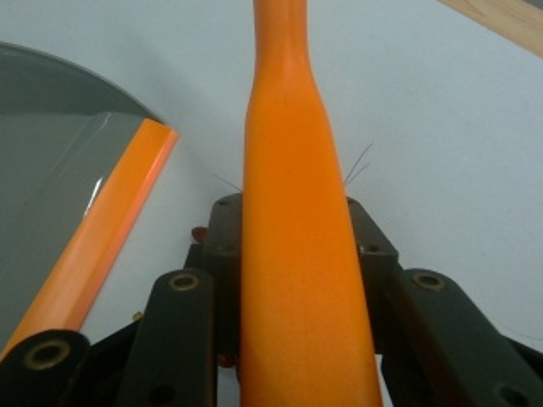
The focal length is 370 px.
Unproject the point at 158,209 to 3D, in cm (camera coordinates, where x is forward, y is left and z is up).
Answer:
(15.3, 4.8, -0.2)

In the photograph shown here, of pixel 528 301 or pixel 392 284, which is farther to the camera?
pixel 528 301

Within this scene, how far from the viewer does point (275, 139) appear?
0.093 m

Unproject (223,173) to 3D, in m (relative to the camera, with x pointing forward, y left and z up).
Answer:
(0.165, 0.022, 0.013)

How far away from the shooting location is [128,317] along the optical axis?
0.422ft

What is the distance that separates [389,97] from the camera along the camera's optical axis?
20.2 cm

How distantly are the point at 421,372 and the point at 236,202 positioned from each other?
0.061 metres

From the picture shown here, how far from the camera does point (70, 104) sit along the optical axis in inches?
6.90

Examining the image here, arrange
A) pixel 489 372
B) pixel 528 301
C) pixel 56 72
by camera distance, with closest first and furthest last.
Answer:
pixel 489 372 → pixel 528 301 → pixel 56 72

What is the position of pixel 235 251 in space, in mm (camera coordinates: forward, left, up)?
(80, 8, -10)

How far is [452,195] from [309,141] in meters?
0.106

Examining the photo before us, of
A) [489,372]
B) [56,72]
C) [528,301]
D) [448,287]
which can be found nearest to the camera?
[489,372]

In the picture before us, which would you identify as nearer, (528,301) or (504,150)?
(528,301)

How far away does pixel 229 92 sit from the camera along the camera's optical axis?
0.193 m

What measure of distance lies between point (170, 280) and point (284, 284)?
0.022m

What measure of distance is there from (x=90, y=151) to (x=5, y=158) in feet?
0.123

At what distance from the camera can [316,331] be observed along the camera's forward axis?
0.214 feet

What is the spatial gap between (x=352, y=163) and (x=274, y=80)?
0.078m

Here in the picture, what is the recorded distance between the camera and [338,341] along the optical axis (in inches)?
2.53

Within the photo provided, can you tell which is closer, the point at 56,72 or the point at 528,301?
the point at 528,301

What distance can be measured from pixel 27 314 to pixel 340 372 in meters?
0.115

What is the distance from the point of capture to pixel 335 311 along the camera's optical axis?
0.222 ft

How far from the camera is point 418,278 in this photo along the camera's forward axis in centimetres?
7.4
